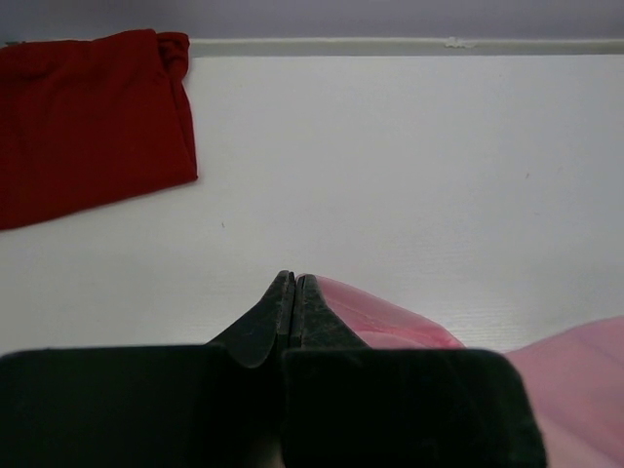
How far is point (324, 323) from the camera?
9.3cm

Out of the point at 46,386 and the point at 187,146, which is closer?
the point at 46,386

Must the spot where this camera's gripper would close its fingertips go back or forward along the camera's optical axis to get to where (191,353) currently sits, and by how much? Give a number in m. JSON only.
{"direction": "back", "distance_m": 0.114}

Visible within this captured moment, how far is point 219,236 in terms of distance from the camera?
0.412 metres

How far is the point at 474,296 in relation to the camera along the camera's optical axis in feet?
1.308

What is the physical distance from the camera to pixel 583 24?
530mm

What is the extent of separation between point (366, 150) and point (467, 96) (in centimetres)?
16.5

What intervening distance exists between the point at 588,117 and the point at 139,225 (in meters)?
0.570

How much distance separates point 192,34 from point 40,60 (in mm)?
185

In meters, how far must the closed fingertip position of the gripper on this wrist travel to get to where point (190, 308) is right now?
0.267

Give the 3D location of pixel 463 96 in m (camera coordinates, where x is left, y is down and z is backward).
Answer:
(-0.195, -0.188, -0.496)

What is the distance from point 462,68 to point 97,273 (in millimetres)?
516

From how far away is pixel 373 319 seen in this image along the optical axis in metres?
0.366

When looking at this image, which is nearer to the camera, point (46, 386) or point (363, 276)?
point (46, 386)

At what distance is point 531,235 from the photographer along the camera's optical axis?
16.83 inches

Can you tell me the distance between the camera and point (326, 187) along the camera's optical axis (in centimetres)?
43.8

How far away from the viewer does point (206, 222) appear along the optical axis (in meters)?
0.417

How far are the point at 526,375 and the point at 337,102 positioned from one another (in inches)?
14.58

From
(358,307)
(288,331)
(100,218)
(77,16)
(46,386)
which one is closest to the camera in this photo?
(46,386)

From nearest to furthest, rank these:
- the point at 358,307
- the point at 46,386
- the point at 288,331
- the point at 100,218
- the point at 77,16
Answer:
the point at 46,386 < the point at 288,331 < the point at 358,307 < the point at 100,218 < the point at 77,16

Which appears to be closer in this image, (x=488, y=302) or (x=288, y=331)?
(x=288, y=331)

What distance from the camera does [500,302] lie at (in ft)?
1.305

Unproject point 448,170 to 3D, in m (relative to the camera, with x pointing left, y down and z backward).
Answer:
(-0.160, -0.083, -0.454)

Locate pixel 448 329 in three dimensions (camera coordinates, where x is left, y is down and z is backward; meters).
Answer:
(-0.136, 0.091, -0.385)

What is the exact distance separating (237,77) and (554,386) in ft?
1.635

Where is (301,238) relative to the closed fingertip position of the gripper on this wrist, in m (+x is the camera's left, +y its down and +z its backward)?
(0.008, -0.017, -0.266)

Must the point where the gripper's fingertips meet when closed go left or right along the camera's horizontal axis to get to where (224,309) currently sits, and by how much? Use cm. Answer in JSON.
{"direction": "left", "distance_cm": 8.5}
